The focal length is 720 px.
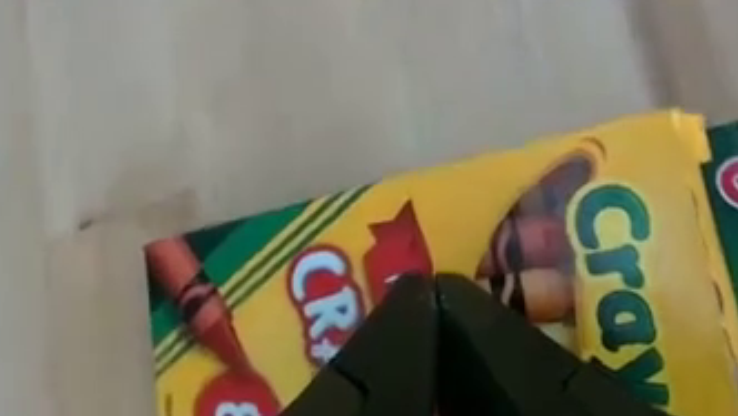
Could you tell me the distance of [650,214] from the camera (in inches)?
3.60

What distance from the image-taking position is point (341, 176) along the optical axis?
125 millimetres

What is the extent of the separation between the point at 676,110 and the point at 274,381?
7.2cm

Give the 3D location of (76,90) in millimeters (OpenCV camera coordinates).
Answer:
(-63, -25, 156)

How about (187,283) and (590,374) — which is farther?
(187,283)

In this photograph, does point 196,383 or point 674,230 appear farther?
point 196,383

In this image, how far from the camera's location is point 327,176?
0.413ft

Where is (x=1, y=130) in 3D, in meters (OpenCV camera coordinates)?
(-0.084, -0.018, 0.166)

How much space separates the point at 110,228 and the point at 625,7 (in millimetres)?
105

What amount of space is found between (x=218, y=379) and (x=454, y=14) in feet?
0.231

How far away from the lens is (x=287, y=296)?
0.115 meters

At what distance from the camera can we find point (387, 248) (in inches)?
4.29

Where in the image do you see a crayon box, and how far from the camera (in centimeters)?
[561, 294], 9.5 centimeters

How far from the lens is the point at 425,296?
0.322ft

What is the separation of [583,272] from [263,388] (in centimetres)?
5.3

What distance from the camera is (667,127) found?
0.093m

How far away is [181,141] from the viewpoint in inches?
5.57

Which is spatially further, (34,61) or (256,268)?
(34,61)
